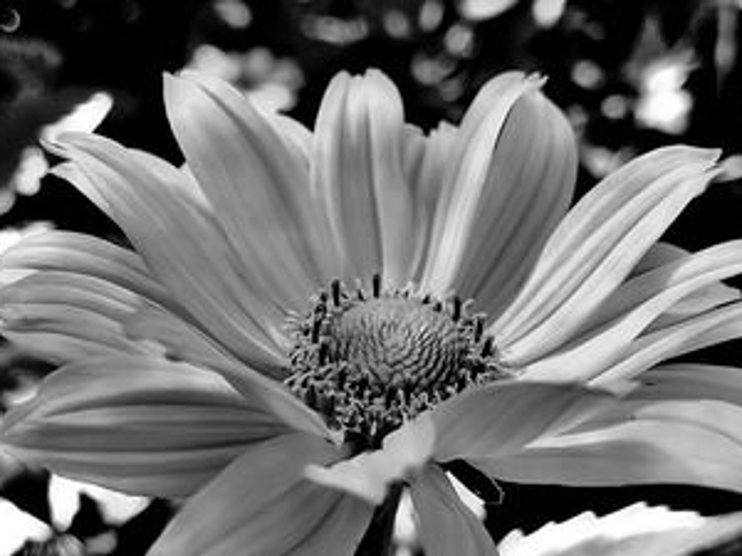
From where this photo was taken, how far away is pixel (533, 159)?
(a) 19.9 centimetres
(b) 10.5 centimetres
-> (a)
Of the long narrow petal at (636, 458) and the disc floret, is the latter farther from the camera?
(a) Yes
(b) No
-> (a)
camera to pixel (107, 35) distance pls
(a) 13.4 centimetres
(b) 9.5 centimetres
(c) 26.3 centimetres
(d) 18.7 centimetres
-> (c)
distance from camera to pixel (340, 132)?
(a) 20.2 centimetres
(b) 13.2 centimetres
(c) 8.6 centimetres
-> (a)
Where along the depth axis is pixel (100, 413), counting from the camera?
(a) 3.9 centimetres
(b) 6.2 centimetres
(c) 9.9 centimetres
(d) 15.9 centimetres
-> (d)
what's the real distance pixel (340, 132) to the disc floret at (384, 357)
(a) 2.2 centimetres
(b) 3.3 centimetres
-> (a)
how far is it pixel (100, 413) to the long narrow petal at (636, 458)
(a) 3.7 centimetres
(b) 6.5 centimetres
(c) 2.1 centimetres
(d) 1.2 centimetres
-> (a)
